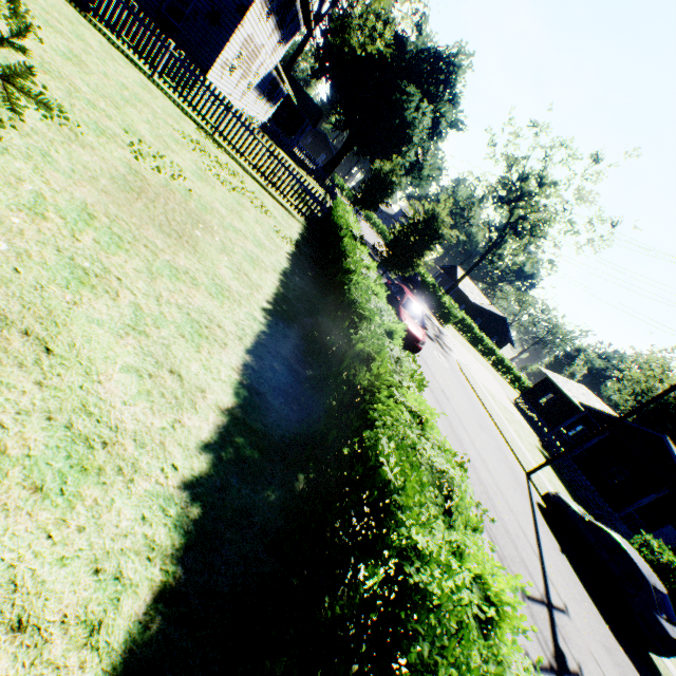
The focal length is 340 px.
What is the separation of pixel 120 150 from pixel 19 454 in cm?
726

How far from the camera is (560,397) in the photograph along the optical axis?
35438 mm

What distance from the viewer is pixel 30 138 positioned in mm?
5195

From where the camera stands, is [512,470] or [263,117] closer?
[512,470]

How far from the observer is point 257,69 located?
2306cm

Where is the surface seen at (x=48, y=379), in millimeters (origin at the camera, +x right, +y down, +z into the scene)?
(-2562, 369, 2986)

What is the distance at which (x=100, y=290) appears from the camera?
4.14 metres

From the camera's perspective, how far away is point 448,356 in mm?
23250

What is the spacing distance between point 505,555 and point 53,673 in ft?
27.6

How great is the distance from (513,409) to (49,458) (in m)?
35.2

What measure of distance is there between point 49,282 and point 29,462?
211 centimetres

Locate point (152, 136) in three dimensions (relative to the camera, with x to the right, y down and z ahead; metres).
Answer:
(-5.15, -5.60, 9.40)

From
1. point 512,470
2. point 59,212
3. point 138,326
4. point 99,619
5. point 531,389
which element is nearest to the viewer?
point 99,619

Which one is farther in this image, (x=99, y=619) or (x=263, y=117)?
(x=263, y=117)

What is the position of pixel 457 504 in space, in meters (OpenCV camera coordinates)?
(1.06, 1.47, 2.99)

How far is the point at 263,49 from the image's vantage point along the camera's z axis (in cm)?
2153

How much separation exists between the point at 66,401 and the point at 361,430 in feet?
9.07

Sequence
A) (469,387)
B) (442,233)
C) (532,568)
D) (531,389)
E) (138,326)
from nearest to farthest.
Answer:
(138,326), (532,568), (442,233), (469,387), (531,389)

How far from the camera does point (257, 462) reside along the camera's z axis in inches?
162

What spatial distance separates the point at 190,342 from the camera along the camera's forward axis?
4707mm

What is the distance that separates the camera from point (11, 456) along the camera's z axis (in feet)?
8.00

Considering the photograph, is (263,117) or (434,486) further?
(263,117)

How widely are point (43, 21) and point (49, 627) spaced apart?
46.6 ft
